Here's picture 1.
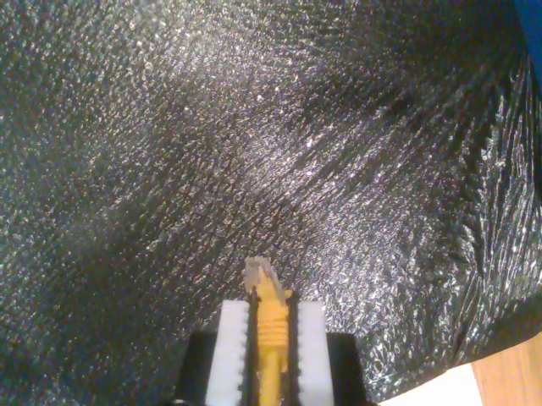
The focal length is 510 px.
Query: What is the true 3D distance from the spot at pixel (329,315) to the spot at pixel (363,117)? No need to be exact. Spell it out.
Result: five inches
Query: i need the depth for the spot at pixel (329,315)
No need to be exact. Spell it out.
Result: fourteen inches
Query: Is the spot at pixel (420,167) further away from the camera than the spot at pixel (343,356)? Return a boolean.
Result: true
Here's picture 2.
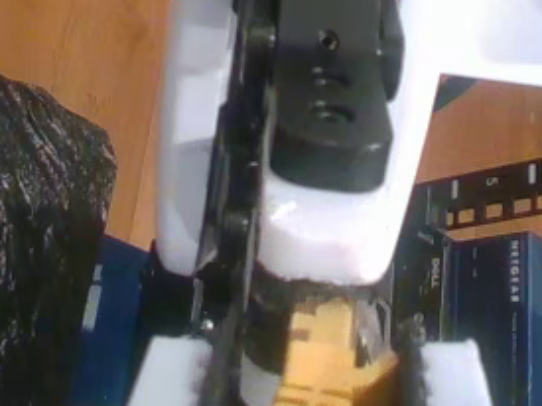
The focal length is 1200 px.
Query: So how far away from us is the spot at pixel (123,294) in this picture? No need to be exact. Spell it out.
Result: twenty-nine inches
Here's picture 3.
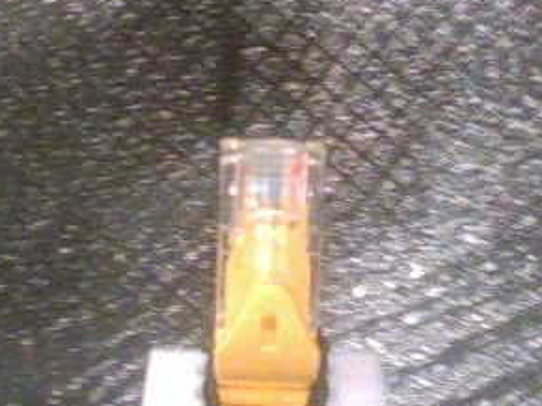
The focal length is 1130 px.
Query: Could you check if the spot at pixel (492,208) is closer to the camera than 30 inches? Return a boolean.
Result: true
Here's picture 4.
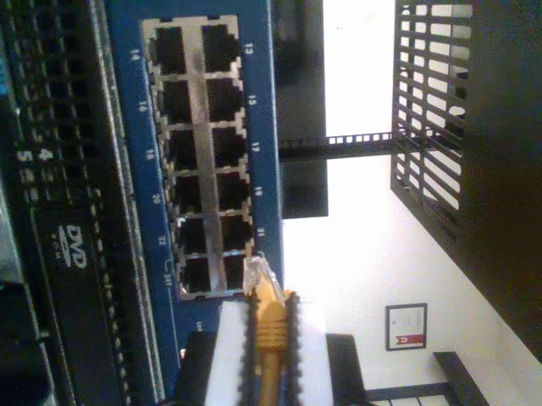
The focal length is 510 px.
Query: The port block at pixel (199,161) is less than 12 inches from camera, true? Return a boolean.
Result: true
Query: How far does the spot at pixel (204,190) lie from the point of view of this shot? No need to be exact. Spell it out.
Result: six inches
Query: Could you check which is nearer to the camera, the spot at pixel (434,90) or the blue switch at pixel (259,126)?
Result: the blue switch at pixel (259,126)
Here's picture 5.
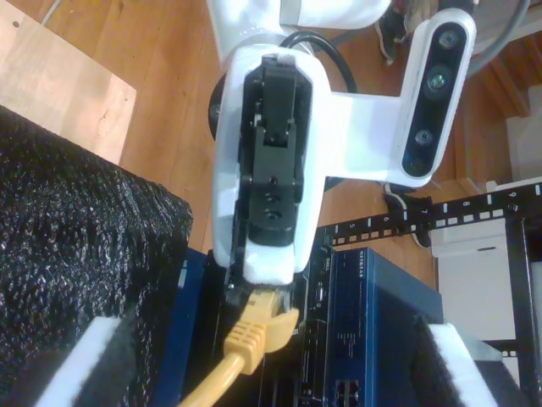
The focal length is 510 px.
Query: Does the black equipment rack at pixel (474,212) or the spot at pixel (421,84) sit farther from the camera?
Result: the black equipment rack at pixel (474,212)
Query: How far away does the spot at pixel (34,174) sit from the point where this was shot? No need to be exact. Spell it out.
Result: twenty inches
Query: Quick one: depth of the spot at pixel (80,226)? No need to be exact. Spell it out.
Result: twenty-two inches
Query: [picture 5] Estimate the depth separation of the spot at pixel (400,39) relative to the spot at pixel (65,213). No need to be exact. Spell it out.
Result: one hundred forty inches
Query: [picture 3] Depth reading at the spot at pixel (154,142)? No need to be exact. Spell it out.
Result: fourteen inches
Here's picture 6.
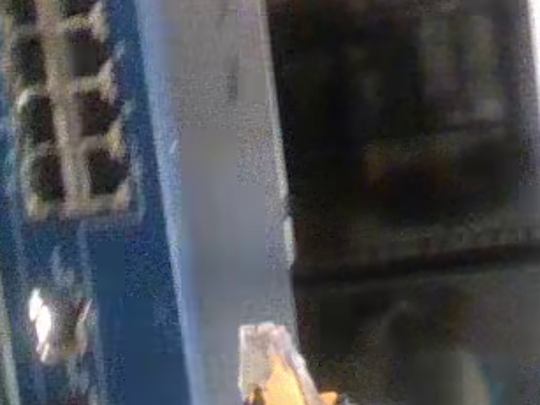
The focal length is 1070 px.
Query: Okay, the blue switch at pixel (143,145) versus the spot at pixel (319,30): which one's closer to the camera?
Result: the blue switch at pixel (143,145)
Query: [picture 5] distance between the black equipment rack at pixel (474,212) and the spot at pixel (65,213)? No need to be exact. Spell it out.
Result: seventeen inches
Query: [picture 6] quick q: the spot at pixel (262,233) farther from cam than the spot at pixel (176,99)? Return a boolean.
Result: true
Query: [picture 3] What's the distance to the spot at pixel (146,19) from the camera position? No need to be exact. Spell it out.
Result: fourteen inches
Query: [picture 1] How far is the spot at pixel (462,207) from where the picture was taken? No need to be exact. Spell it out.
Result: fourteen inches
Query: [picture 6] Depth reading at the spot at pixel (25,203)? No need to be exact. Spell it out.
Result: eleven inches
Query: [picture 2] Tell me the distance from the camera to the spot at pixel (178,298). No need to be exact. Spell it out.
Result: twenty-nine inches
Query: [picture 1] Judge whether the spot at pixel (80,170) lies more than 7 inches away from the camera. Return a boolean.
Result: true
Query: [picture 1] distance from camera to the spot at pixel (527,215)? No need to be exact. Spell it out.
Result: fourteen inches
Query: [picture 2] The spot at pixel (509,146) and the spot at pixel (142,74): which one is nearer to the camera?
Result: the spot at pixel (142,74)
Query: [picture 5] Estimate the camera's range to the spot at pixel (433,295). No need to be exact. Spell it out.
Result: twenty-seven inches
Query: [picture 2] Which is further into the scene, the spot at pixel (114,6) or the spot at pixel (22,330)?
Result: the spot at pixel (114,6)
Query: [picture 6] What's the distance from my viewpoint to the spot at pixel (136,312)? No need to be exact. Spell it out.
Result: ten inches
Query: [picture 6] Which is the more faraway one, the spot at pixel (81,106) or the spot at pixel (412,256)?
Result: the spot at pixel (412,256)
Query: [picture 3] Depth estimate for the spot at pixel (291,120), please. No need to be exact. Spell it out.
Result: fourteen inches
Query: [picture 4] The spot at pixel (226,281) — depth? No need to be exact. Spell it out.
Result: seven inches
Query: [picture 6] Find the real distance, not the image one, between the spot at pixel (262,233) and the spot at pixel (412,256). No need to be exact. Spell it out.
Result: twenty-four inches
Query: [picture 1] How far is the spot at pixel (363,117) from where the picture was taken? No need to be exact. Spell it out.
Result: fourteen inches
